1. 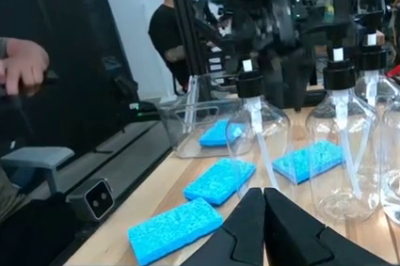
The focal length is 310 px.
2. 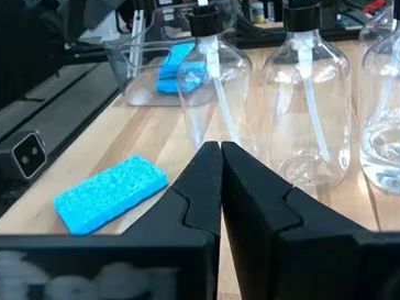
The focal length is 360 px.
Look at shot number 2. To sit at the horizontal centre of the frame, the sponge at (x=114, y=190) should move right.
